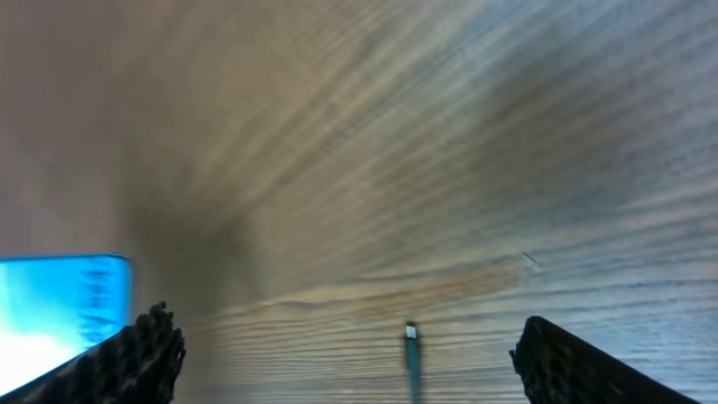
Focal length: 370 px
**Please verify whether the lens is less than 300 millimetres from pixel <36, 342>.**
yes

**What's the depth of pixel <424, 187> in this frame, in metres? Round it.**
Close to 0.19 metres.

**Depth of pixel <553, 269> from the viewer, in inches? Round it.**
About 7 inches from the camera.

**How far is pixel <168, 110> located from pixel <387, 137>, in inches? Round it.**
Estimated: 7 inches.

